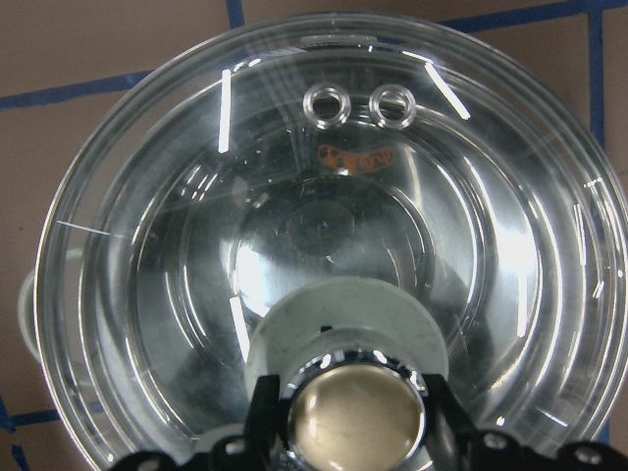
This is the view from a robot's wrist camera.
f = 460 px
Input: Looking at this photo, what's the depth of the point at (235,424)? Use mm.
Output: Roughly 241 mm
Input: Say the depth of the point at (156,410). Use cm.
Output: Roughly 21.8 cm
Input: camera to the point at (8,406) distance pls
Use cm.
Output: Roughly 36.2 cm
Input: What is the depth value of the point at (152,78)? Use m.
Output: Roughly 0.175 m
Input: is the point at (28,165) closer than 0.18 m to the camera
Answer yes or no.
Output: No
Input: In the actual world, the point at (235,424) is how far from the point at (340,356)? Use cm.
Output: Roughly 12.6 cm
